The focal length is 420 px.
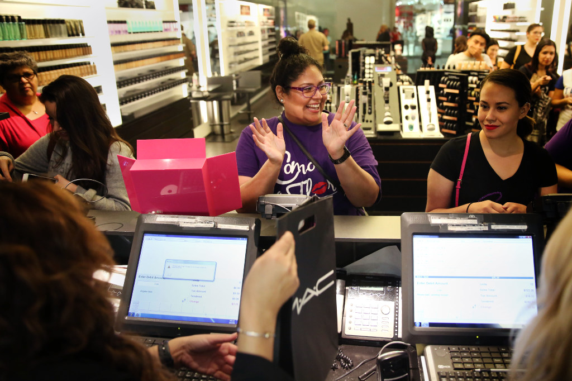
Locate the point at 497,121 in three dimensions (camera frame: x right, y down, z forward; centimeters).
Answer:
(102, -33, 202)

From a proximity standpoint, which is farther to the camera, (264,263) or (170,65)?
(170,65)

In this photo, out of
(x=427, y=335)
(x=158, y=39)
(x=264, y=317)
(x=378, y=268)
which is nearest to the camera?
(x=264, y=317)

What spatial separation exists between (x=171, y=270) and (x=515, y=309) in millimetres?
1053

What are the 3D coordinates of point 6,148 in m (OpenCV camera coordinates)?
(-2.15, -0.32, 3.21)

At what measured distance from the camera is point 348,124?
1886 mm

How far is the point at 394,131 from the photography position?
14.1 feet

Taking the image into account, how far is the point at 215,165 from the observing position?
1.50 m

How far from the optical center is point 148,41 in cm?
718

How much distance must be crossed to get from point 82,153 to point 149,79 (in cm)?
520

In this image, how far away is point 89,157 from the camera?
7.41 feet

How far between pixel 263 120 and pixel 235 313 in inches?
38.7

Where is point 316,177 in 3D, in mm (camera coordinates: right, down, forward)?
(156, -67, 2146)

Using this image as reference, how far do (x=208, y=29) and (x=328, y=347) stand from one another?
8600mm

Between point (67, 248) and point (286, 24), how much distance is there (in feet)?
46.1

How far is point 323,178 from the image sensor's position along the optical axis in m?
2.14

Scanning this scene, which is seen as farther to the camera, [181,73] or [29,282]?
[181,73]

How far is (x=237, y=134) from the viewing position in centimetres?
876

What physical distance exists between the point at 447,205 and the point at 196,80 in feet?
22.8

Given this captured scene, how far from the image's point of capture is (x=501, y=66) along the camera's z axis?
21.6 ft

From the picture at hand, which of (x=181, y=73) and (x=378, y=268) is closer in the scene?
(x=378, y=268)

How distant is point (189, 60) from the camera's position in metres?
8.64

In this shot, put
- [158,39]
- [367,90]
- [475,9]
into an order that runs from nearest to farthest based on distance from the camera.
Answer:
[367,90] → [158,39] → [475,9]
